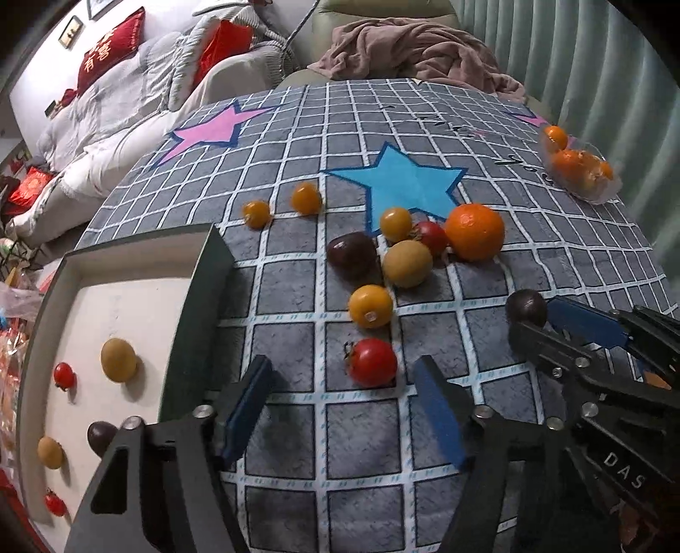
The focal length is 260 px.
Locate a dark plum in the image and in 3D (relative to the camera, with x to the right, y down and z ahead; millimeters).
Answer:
[352, 255], at (5, -19, 140)

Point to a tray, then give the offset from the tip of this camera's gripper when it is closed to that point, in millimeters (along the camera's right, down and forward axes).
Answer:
(199, 306), offset (-71, -27, -14)

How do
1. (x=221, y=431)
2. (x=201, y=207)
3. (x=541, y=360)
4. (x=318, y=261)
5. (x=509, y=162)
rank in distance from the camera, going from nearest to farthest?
(x=221, y=431) → (x=541, y=360) → (x=318, y=261) → (x=201, y=207) → (x=509, y=162)

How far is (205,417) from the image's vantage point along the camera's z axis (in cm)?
6.9

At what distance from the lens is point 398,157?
0.728 ft

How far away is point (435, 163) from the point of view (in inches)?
8.55

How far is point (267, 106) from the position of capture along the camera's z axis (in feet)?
1.13

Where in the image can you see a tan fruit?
[407, 263]

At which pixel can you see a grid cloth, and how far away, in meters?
[297, 429], 0.109 meters

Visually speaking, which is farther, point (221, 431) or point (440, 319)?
point (440, 319)

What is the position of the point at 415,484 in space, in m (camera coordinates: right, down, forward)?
(0.033, 0.088, 0.092)

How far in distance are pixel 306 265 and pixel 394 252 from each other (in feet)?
0.18

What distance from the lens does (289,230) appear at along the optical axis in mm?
176

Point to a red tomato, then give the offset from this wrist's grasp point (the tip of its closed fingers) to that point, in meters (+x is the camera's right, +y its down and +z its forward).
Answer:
(372, 362), offset (0.013, -0.004, -0.022)

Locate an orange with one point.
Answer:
[474, 232]

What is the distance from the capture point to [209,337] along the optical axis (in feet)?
0.41

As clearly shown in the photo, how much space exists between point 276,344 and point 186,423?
0.07 m

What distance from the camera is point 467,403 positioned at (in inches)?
3.13

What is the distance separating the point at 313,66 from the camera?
2.080ft

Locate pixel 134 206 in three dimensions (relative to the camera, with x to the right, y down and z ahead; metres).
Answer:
(-0.245, -0.099, 0.224)

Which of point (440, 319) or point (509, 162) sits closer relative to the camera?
point (440, 319)

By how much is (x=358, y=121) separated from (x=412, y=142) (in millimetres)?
82

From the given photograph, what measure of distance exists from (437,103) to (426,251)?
0.34m
